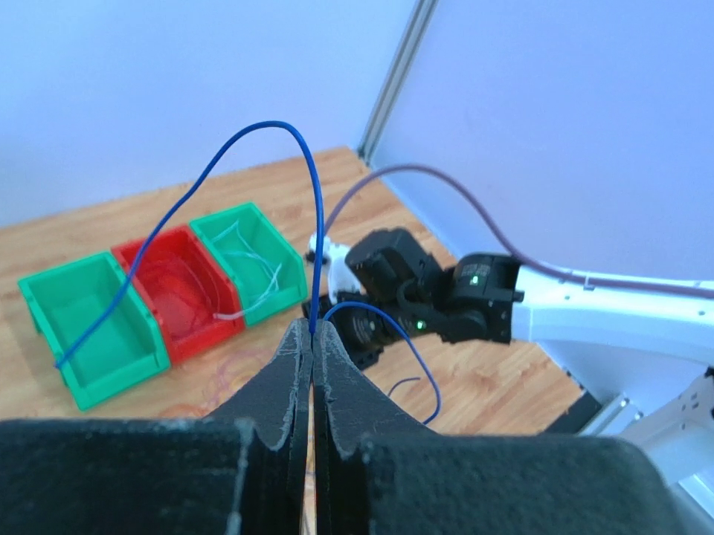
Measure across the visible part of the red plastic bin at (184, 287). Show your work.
Actual size ≈ 18.5 cm
Edge pixels: (159, 234), (212, 345)
Size in pixels = √((212 − 159)² + (345 − 234)²) = 123 px
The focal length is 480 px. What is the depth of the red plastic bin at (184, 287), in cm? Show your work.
Distance from the camera = focal length × actual size / size in pixels = 480 × 18.5 / 123 = 72.2 cm
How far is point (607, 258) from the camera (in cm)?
79.0
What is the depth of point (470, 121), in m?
0.915
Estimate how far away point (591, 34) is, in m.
0.708
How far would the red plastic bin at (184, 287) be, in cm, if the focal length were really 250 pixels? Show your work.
Distance from the camera = focal length × actual size / size in pixels = 250 × 18.5 / 123 = 37.6 cm
